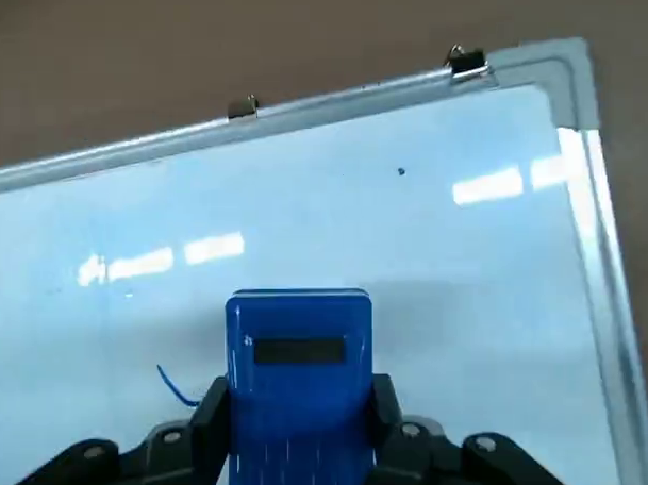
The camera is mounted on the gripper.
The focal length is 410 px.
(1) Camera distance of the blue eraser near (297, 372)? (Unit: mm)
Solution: ~135 mm.
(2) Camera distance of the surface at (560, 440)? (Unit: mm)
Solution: ~194 mm.
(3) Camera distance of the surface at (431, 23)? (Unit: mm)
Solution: ~219 mm.
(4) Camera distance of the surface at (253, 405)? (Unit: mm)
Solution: ~134 mm.
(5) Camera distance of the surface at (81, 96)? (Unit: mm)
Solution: ~262 mm.
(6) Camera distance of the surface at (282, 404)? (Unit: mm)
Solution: ~135 mm.
